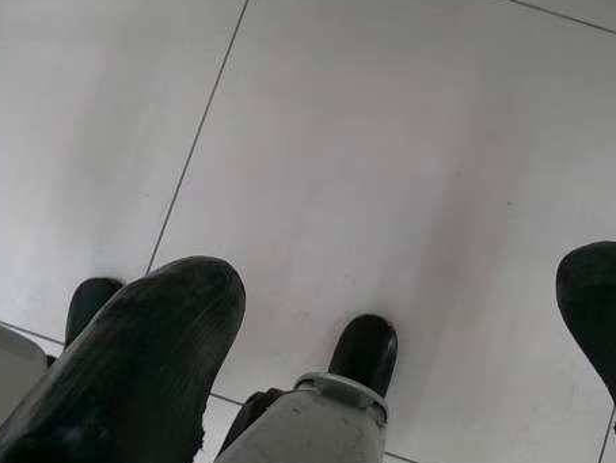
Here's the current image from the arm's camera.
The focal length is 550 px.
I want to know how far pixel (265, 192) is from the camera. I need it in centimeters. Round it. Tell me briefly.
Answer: Around 66 cm.
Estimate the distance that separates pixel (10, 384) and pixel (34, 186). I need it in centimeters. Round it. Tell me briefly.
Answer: Around 36 cm, point to point.
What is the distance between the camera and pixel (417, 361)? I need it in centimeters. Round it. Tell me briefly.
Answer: Roughly 62 cm from the viewpoint.
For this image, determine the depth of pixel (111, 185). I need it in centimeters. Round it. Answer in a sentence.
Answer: I'd estimate 68 cm.
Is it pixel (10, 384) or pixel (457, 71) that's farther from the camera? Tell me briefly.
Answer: Pixel (457, 71), I'd say.
